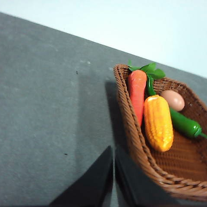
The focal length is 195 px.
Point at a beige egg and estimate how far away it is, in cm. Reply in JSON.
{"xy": [173, 100], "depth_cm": 42.8}
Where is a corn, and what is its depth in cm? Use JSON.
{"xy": [158, 123], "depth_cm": 30.6}
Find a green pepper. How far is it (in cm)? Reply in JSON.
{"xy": [185, 123], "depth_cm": 36.9}
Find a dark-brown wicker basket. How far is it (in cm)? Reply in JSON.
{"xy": [197, 166], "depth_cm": 32.5}
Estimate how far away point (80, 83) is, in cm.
43.5
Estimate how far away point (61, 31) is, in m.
0.690
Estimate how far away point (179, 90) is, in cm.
47.7
